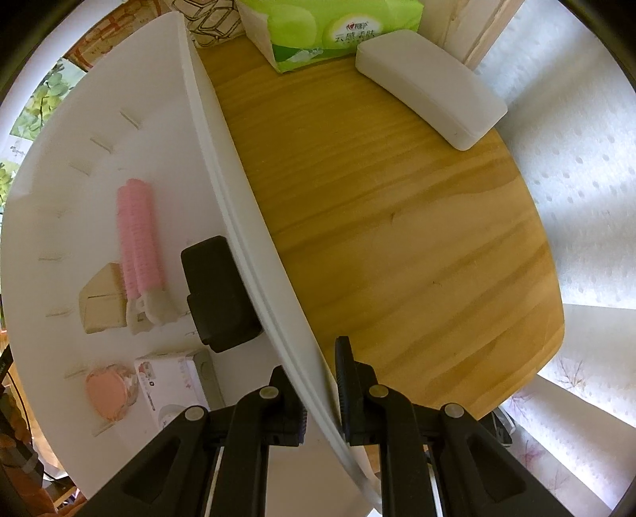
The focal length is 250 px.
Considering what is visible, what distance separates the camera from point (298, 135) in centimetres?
15.3

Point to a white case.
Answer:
[429, 87]

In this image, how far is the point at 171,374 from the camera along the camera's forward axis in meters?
0.121

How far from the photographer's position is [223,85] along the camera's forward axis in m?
0.152

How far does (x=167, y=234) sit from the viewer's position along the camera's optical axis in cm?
14.5

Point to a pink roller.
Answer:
[137, 235]

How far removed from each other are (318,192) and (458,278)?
0.113 metres

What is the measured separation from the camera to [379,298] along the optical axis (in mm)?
155

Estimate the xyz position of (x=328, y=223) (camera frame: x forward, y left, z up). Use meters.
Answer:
(0.154, -0.005, 0.035)

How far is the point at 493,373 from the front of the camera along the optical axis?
156mm

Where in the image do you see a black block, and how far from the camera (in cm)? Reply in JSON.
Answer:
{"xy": [216, 294], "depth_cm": 11.3}

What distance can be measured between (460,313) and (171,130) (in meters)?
0.264

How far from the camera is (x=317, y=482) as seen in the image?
137mm

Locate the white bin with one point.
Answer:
(247, 222)

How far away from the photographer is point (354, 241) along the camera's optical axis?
154 millimetres

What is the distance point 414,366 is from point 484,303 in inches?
2.81

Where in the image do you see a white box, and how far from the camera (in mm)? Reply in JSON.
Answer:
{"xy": [171, 377], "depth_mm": 121}

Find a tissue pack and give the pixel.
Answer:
(329,28)

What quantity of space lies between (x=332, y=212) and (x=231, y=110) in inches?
4.74

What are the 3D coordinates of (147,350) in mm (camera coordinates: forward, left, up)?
(140, 126, -52)
